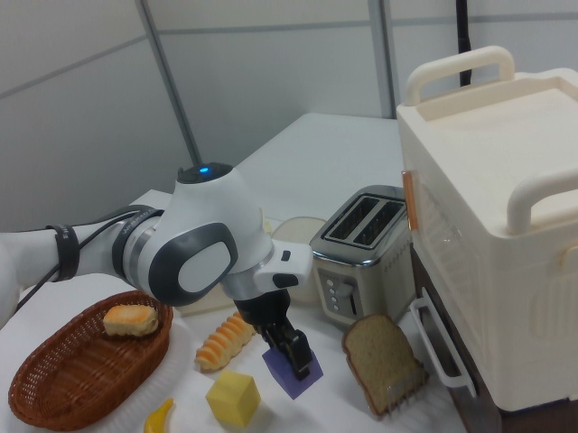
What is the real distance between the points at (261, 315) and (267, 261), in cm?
8.3
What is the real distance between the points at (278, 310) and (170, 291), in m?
0.182
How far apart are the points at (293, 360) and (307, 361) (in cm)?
2.3
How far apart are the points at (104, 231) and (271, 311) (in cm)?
24.0
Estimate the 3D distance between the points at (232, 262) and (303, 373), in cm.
24.0
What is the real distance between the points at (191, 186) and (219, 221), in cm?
5.2
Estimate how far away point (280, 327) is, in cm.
75.4
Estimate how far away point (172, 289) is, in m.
0.611
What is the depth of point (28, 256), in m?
0.589
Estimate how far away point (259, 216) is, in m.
0.691
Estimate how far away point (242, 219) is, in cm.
66.0
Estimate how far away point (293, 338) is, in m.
0.741
